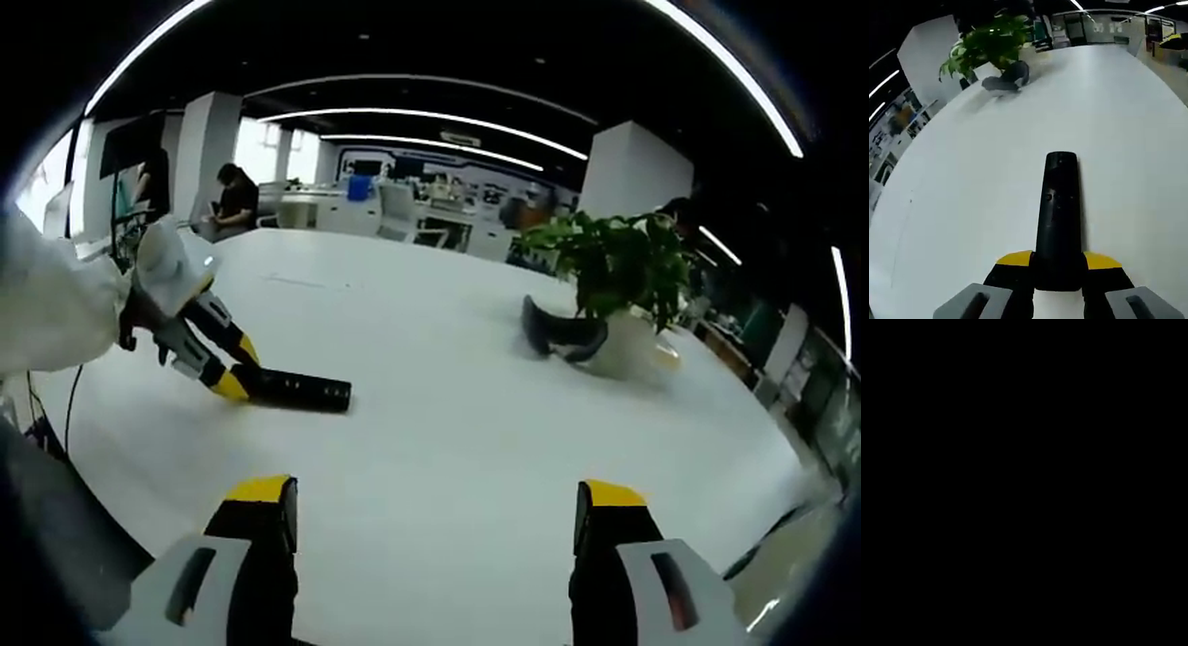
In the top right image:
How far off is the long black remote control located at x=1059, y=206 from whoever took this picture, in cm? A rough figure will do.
approximately 13cm

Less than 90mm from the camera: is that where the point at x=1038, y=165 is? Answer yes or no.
no

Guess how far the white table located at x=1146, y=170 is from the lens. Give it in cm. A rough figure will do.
approximately 14cm

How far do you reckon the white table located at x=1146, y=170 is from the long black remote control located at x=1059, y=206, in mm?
approximately 117mm

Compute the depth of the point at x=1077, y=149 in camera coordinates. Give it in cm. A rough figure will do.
approximately 20cm

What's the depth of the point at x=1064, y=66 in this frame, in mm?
approximately 540mm

